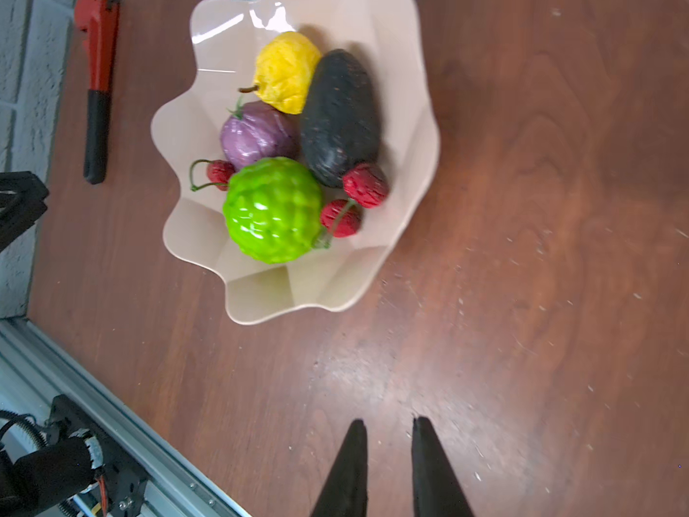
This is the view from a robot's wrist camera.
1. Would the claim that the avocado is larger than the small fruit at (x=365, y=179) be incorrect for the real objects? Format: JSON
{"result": "no"}
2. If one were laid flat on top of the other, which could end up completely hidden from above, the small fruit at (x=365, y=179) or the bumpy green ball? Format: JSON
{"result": "the small fruit"}
